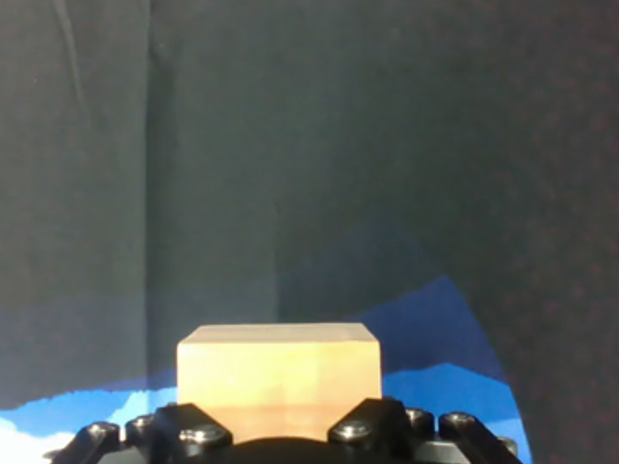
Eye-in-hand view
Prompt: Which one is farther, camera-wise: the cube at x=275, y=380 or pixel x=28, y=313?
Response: The farther one is pixel x=28, y=313.

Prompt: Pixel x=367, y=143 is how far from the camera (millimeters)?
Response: Somewhere near 329mm.

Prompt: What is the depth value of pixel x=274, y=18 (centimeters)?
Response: The camera is 33.3cm from pixel x=274, y=18.

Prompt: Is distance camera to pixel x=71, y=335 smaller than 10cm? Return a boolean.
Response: False

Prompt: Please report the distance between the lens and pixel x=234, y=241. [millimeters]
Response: I'd estimate 327mm.

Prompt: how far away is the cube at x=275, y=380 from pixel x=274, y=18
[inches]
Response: Estimated: 8.3in.

